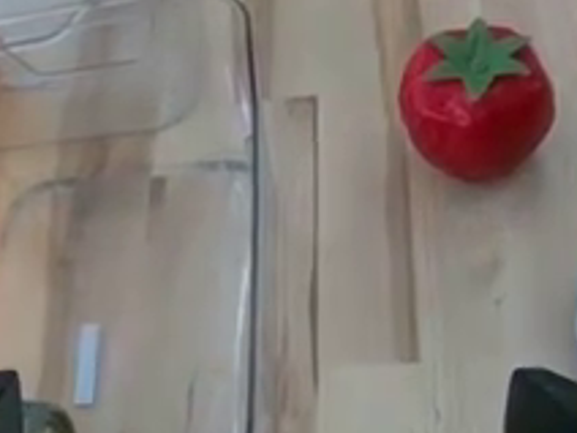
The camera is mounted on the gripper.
closer to camera: the spot at pixel (34, 53) or the spot at pixel (434, 191)?
Answer:
The spot at pixel (434, 191)
How far from the camera would you say the spot at pixel (349, 298) is?
Answer:
40.3 centimetres
Which is the closer of the two, the spot at pixel (352, 287) or the spot at pixel (300, 80)?
Answer:
The spot at pixel (352, 287)
